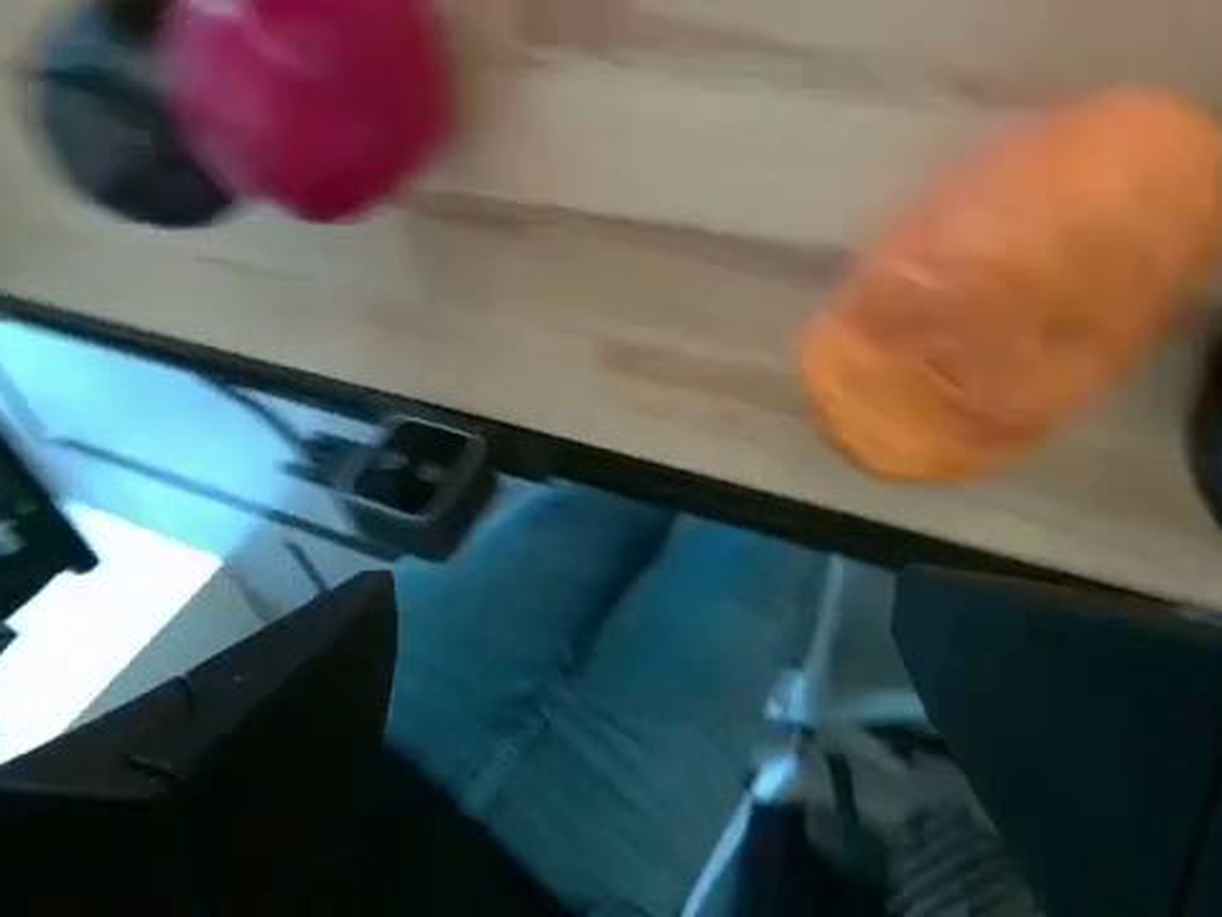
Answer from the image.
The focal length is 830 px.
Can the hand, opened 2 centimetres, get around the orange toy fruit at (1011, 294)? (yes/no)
no
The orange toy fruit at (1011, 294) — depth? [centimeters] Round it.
14 centimetres
